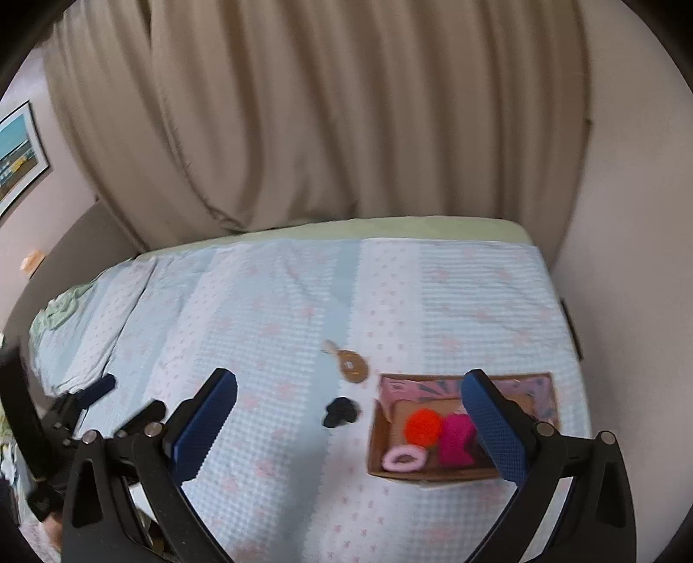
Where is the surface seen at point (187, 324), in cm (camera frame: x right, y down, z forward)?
(-50.5, 9.1, 71.9)

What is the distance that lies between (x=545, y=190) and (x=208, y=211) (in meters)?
1.193

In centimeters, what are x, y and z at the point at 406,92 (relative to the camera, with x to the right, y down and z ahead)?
(15.7, -56.3, 57.3)

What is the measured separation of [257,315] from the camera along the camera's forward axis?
2.268 feet

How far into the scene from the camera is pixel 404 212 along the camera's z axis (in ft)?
2.922

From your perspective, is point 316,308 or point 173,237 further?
point 173,237

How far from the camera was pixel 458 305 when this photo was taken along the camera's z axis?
0.597m

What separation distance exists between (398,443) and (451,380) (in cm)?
14.6

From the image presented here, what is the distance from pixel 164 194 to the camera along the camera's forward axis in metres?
0.862

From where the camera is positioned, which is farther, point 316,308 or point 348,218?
point 348,218

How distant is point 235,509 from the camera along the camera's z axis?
0.365 meters

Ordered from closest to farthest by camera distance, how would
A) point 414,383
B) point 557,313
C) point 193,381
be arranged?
point 414,383 < point 557,313 < point 193,381

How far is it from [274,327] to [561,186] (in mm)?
958

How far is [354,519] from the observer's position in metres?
0.343

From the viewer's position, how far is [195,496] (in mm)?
381

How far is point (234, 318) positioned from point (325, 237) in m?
0.392

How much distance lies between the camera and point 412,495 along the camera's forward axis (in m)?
0.357
